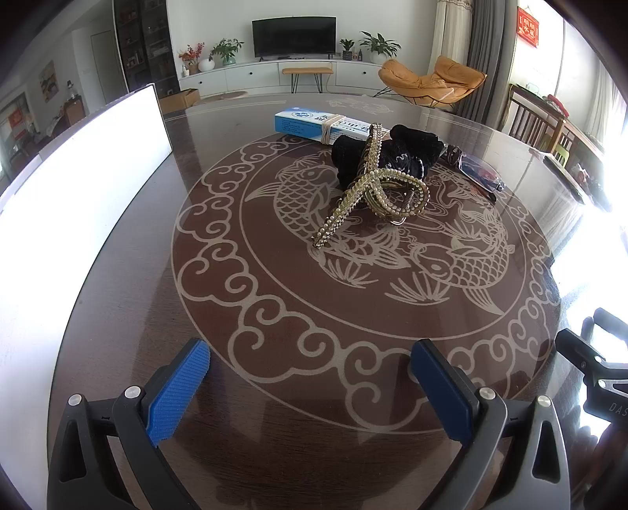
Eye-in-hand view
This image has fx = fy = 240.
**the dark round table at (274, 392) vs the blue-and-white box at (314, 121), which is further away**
Of the dark round table at (274, 392) and the blue-and-white box at (314, 121), the camera is farther from the blue-and-white box.

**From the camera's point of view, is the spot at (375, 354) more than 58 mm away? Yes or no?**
Yes.

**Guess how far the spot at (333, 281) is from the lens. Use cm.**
From the lens, the spot at (333, 281) is about 13.7 cm away.

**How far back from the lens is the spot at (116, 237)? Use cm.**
Measured from the camera, the spot at (116, 237) is 16.4 cm away.

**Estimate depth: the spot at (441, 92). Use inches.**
The spot at (441, 92) is at a depth of 45.2 in.

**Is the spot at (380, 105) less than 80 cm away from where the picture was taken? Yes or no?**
Yes.

